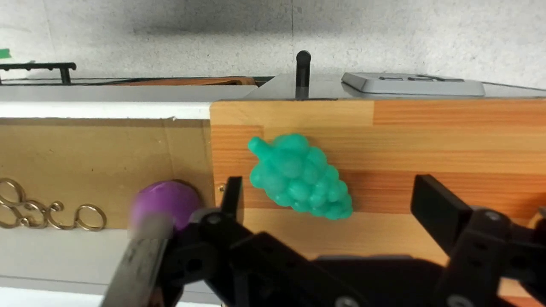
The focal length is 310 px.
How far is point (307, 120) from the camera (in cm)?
20.7
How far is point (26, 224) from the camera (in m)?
0.366
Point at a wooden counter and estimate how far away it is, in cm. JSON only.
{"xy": [427, 140], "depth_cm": 20.2}
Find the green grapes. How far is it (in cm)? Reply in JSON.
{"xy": [305, 179], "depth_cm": 18.0}
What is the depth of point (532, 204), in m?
0.206
